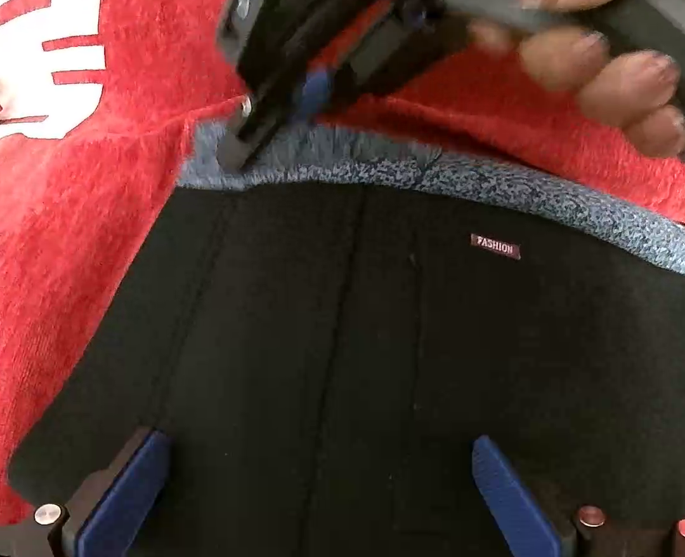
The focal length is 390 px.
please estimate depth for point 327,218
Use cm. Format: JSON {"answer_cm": 16.2}
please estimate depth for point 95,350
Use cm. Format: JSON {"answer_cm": 12.6}
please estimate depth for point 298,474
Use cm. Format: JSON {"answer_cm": 10.5}
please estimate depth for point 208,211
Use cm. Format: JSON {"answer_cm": 17.1}
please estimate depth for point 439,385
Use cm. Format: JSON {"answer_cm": 12.2}
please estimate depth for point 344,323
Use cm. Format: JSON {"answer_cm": 13.5}
